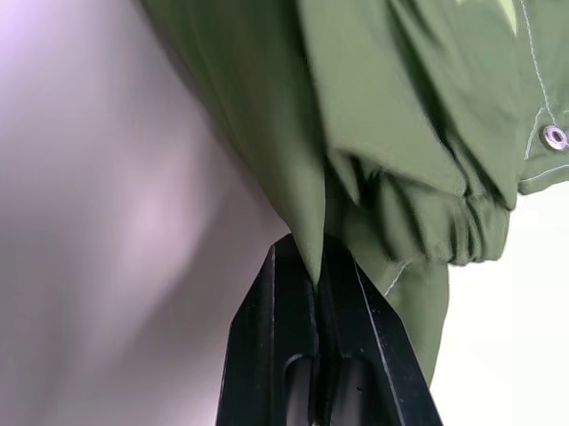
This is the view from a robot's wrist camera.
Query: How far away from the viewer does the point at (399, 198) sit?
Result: Depth: 3.3 in.
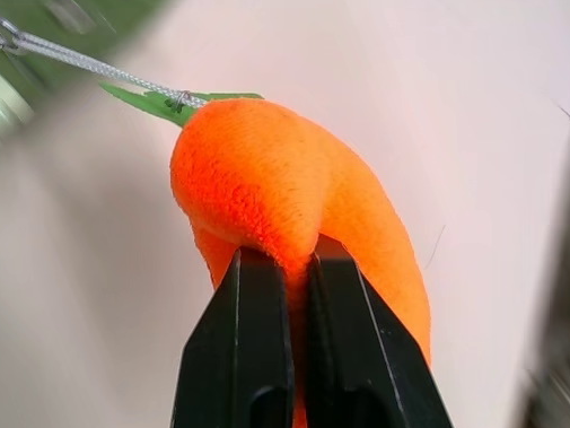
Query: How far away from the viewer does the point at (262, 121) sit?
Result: Depth: 3.5 in.
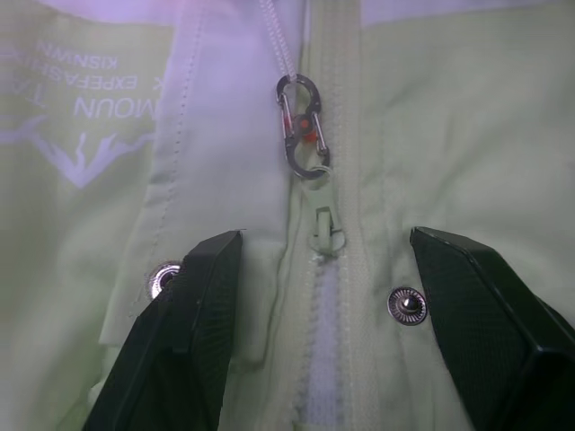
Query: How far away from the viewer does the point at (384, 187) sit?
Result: Depth: 4.2 in.
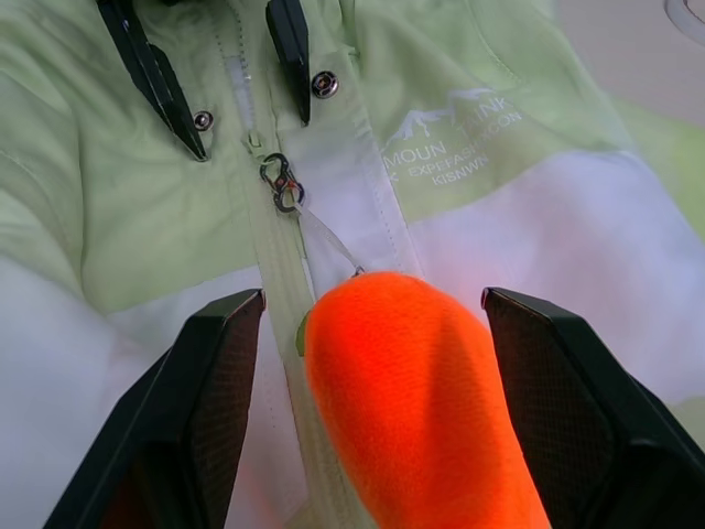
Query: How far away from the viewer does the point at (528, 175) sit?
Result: Depth: 6.7 in.
